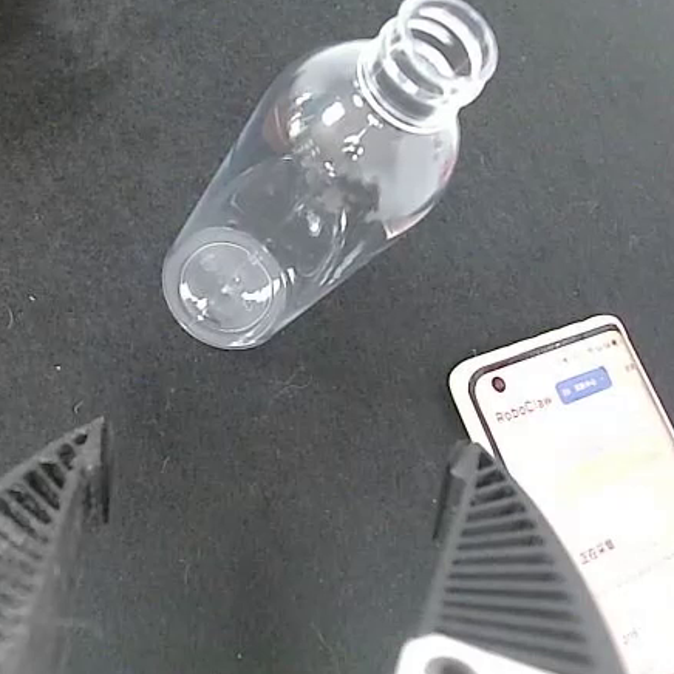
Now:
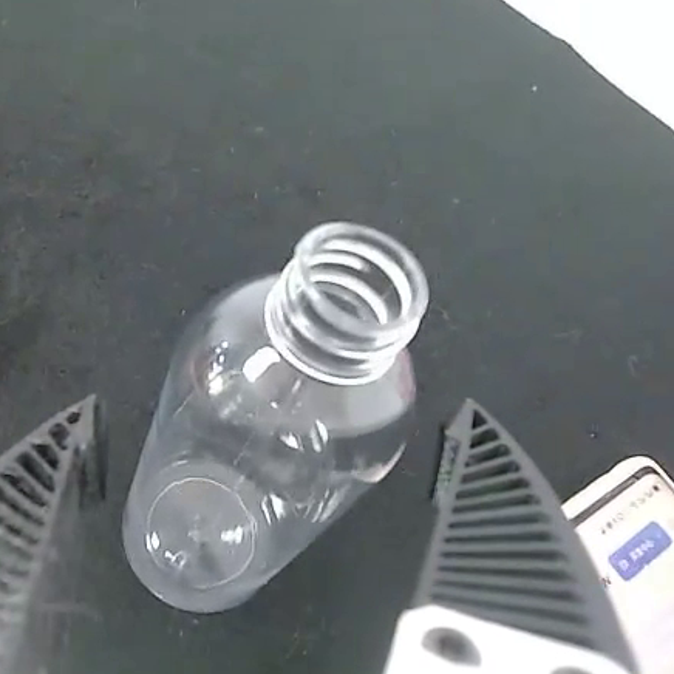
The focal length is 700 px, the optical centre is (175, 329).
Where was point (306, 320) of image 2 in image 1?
[396, 66]
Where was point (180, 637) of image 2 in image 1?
[194, 360]
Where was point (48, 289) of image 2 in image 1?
[131, 49]
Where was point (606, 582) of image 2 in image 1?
[548, 404]
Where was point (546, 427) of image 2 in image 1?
[539, 275]
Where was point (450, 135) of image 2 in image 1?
out of view
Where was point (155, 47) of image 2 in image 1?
out of view
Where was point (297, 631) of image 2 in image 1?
[287, 379]
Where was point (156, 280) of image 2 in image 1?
[231, 65]
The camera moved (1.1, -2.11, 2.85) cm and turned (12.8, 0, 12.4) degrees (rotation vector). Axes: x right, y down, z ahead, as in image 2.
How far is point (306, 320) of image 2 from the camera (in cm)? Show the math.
Match in image 1: (396, 66)
Lens distortion: small
Corrected for the turn = (396, 66) rotated by (-12.8, 0, -12.4) degrees = (341, 194)
Disparity in y = 194 − 320 = -126 px
Pixels from centre = 194 − 329 = -135 px
Depth = (focal length × move down − pixels from centre × move ahead) ÷ disparity = (700 × (-2.11) − (-135) × 2.85) ÷ (-126) = (-1477 − (-384.75)) ÷ (-126) = -1092.25 ÷ (-126) = 8.7 cm
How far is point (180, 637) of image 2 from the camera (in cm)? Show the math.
Match in image 1: (194, 360)
Lens distortion: small
Corrected for the turn = (194, 360) rotated by (-12.8, 0, -12.4) degrees = (218, 515)
Disparity in y = 515 − 637 = -122 px
Pixels from centre = 515 − 329 = 186 px
Depth = (focal length × move down − pixels from centre × move ahead) ÷ disparity = (700 × (-2.11) − 186 × 2.85) ÷ (-122) = (-1477 − 530.1) ÷ (-122) = -2007.1 ÷ (-122) = 16.5 cm
